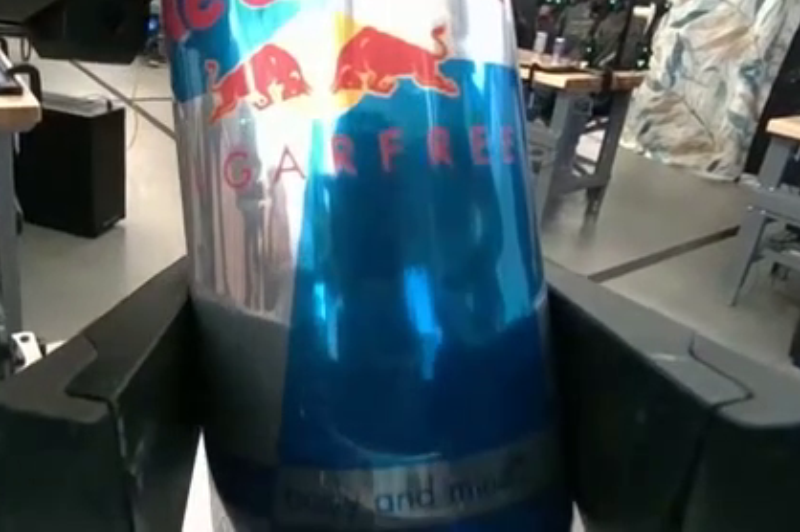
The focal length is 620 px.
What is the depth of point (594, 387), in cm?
7.8
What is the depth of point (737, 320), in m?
2.734
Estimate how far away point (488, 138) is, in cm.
8.0
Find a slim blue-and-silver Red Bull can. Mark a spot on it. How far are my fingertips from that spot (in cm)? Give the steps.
Where the fingertips would meet: pixel (372, 293), depth ≈ 10.9 cm
Slim blue-and-silver Red Bull can: pixel (360, 228), depth ≈ 7.5 cm
Forward = object depth - fingertip depth = 7.5 - 10.9 = -3.4 cm
Right of the fingertips ≈ -0.5 cm
Down from the fingertips ≈ -1.4 cm
Straight-line distance = √(forward² + right² + down²) = √((-3.4)² + (-0.5)² + (-1.4)²) = 3.7 cm
